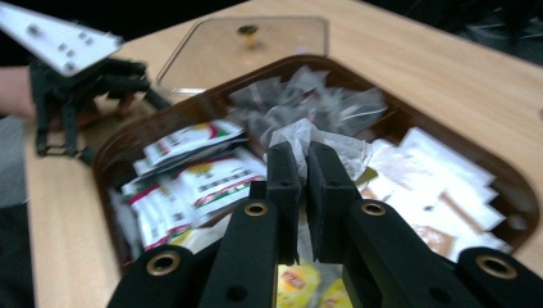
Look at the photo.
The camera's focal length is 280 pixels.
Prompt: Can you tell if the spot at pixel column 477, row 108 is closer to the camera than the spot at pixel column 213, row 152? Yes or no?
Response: no

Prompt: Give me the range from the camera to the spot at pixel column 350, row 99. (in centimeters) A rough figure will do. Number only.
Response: 27

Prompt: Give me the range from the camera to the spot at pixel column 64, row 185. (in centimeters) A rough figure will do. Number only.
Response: 29

